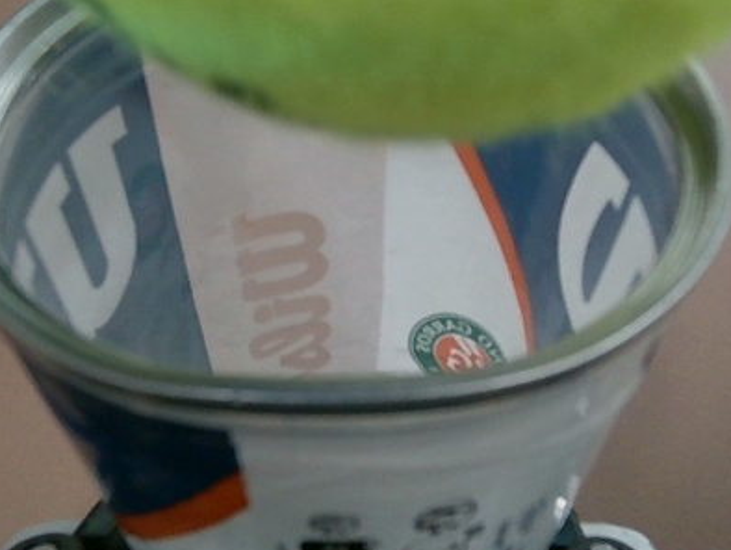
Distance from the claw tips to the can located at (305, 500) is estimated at 9.4 centimeters.
